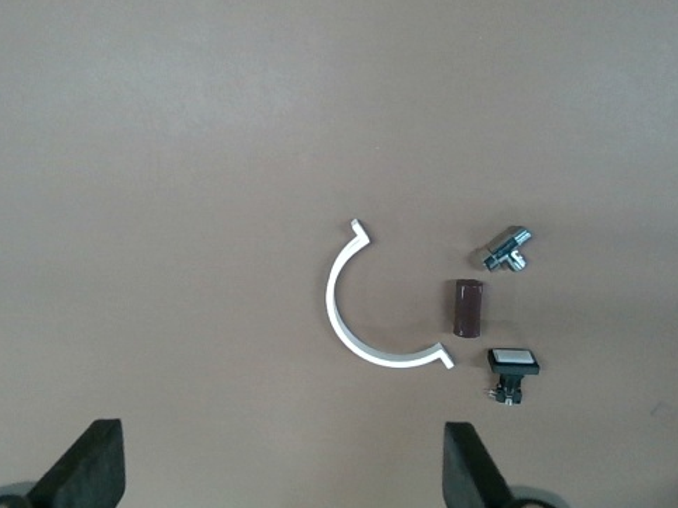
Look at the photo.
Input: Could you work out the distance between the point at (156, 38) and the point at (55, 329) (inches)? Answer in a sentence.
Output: A string stretched from the point at (156, 38) to the point at (55, 329) would measure 14.9 inches.
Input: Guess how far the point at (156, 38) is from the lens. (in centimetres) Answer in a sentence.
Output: The point at (156, 38) sits 59.4 centimetres from the camera.
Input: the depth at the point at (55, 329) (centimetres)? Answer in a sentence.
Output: In camera coordinates, the point at (55, 329) has a depth of 67.1 centimetres.
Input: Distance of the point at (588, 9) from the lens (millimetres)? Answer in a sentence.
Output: The z-distance from the camera to the point at (588, 9) is 563 millimetres.
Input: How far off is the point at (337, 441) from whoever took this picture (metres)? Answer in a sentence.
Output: The distance between the lens and the point at (337, 441) is 0.678 metres.
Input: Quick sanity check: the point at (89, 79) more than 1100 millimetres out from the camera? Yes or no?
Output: No
